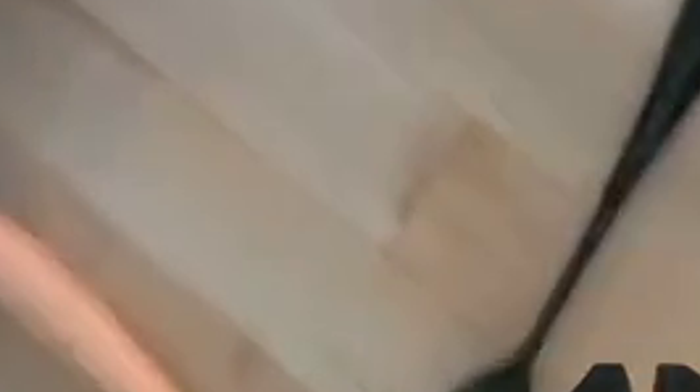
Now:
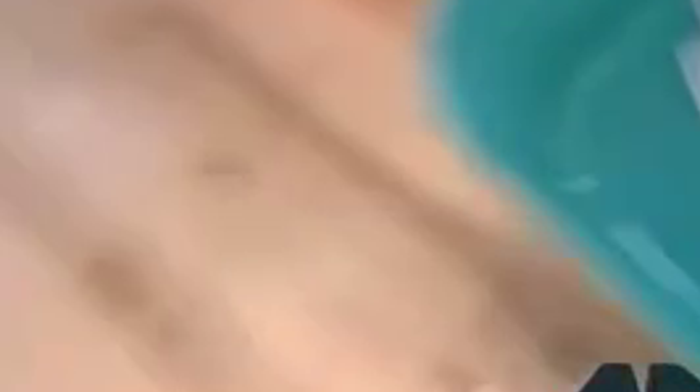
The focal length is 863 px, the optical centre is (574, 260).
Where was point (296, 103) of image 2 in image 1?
out of view
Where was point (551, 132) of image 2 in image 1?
out of view
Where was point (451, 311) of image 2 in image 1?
out of view
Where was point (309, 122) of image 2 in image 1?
out of view
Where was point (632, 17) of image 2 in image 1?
out of view
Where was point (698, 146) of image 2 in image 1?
out of view
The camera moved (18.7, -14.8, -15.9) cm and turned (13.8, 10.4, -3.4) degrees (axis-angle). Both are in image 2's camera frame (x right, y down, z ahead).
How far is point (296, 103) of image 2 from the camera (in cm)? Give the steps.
Same point in image 1: out of view, so can't triangulate
Estimated depth ≈ 37.9 cm
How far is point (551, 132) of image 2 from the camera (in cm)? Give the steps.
Same point in image 1: out of view, so can't triangulate
Estimated depth ≈ 35.5 cm
